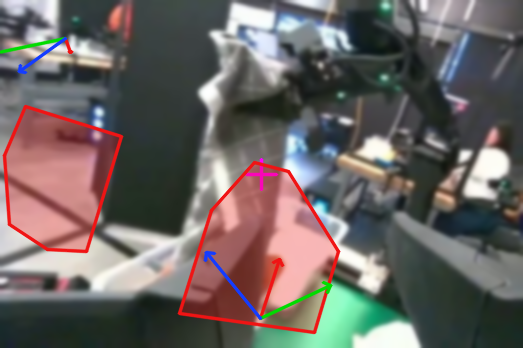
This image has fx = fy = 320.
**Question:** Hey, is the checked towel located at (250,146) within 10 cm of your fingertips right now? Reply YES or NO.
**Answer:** NO

